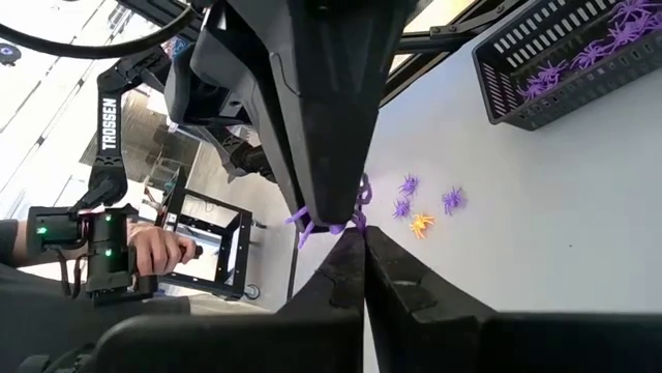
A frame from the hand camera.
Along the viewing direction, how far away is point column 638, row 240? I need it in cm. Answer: 23.3
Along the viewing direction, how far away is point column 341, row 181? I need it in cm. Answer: 10.3
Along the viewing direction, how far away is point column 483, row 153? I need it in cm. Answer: 36.6
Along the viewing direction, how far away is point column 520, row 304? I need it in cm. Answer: 28.0
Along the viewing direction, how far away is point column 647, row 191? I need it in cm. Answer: 24.0
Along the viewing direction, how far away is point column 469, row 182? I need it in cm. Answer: 36.9
